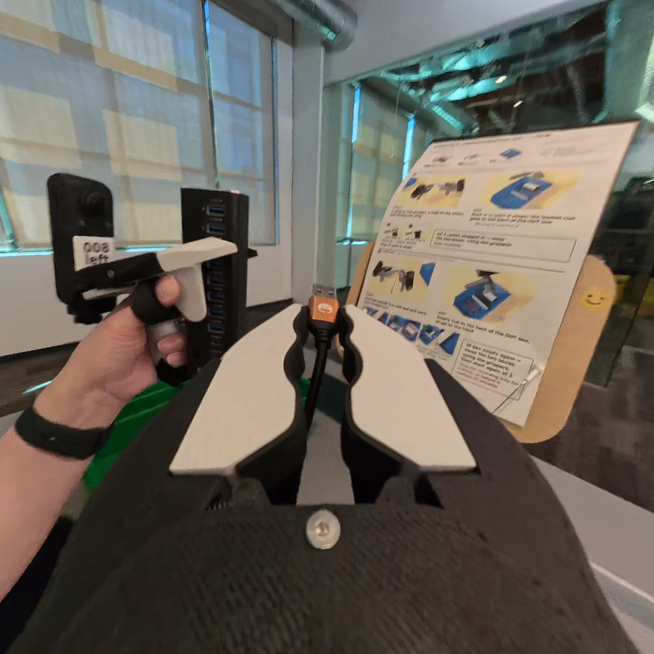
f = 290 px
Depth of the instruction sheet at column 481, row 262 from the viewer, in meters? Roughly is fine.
0.40m
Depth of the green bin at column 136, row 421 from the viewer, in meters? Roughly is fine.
0.47m
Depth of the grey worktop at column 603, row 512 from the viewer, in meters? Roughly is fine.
0.41m
